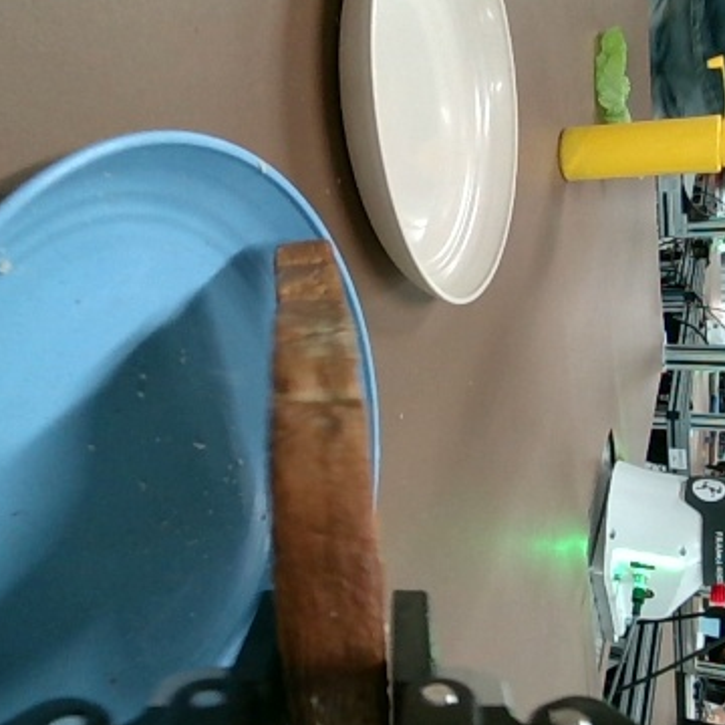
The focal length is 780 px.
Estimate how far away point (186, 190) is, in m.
0.221
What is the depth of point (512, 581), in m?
0.598
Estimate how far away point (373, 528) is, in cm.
13.6
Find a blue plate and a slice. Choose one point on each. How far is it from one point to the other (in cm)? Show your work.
Blue plate: at (45, 456), depth ~ 18.9 cm
Slice: at (325, 534), depth ~ 13.3 cm
Difference in the image plane ~ 7.3 cm
Depth difference = 18.9 - 13.3 = 5.6 cm
Straight-line distance = sqrt(difference in the image plane**2 + depth difference**2) = sqrt(7.3**2 + 5.6**2) = 9.2 cm
